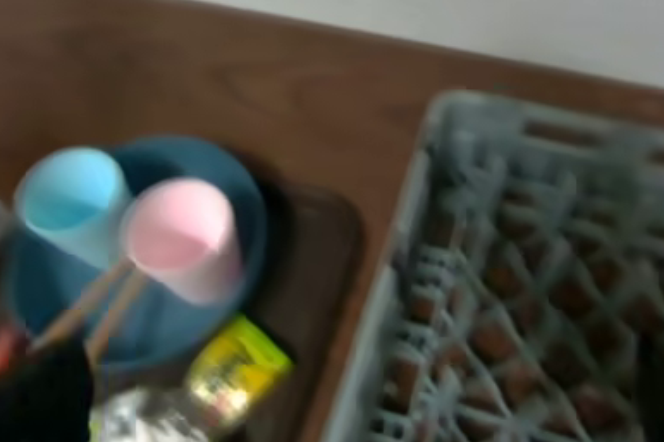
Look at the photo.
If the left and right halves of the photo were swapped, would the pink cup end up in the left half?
no

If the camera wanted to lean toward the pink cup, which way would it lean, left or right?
left

